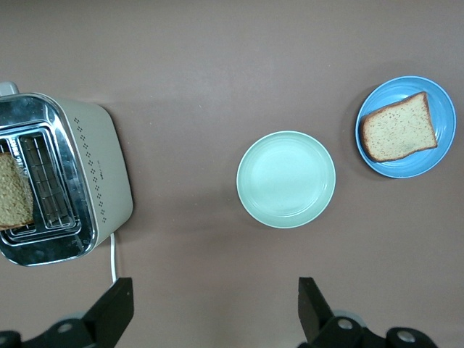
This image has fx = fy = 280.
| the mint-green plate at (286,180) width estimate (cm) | 20.2 |
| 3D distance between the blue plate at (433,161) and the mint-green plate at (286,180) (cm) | 30.3 |
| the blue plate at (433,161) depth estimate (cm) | 56.8 |
